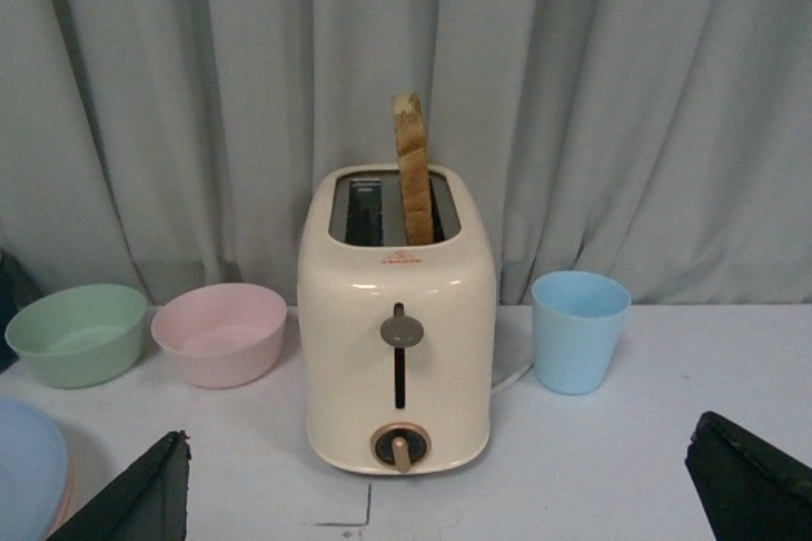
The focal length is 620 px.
The breadth of the pink bowl at (218,332) is about 11 cm.
